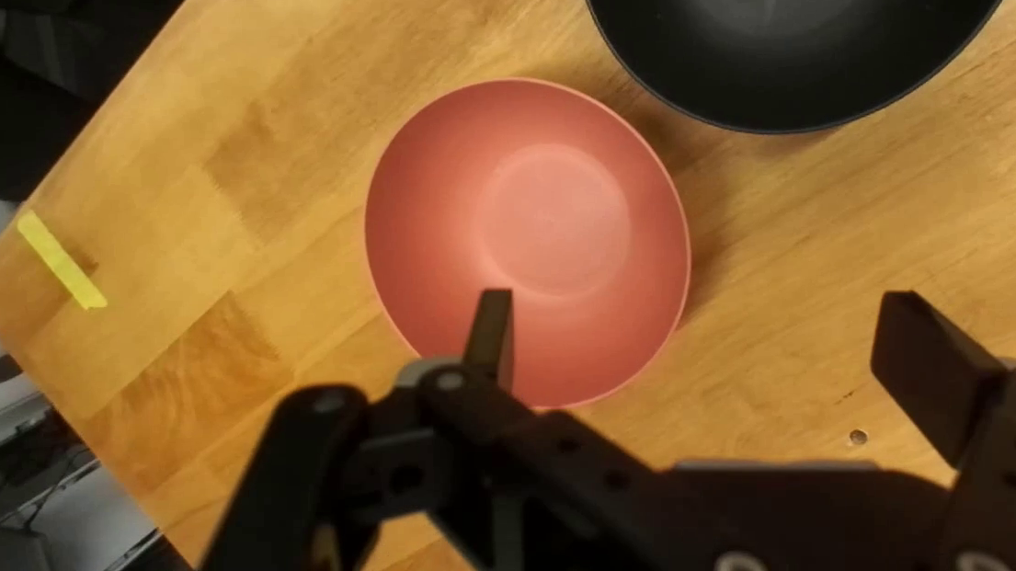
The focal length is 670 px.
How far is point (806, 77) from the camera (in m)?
0.316
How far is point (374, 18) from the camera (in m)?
0.388
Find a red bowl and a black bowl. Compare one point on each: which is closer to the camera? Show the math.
Red bowl: at (522, 204), depth ≈ 39.6 cm
Black bowl: at (780, 13), depth ≈ 32.6 cm
Compare the depths: 32.6 < 39.6
Closer to the camera: black bowl
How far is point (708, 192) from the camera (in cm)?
36.6
